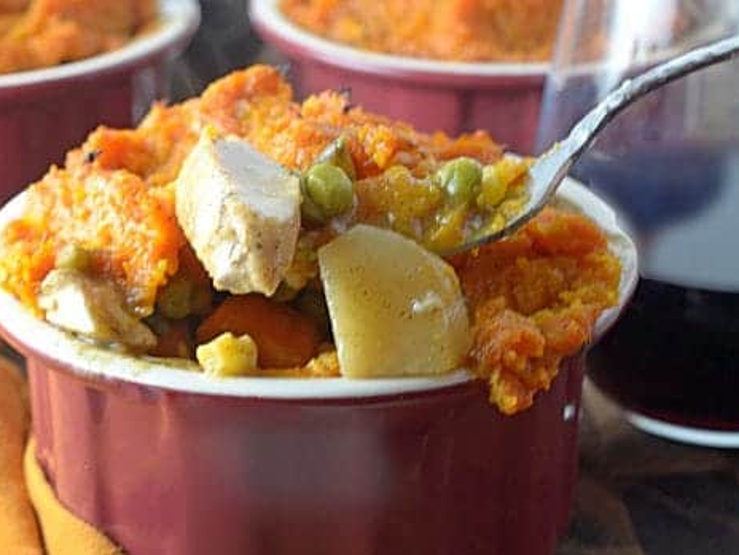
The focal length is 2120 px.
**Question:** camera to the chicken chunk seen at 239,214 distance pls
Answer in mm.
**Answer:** 301 mm

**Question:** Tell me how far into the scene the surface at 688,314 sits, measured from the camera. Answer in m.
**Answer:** 0.370 m

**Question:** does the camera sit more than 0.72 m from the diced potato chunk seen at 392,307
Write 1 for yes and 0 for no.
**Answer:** 0

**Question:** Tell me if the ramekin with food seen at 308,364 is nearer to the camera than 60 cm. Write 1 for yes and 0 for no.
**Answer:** 1

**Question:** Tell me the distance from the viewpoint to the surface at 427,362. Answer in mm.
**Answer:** 305 mm

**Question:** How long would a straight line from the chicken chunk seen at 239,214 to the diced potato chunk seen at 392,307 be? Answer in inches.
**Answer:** 1.0 in

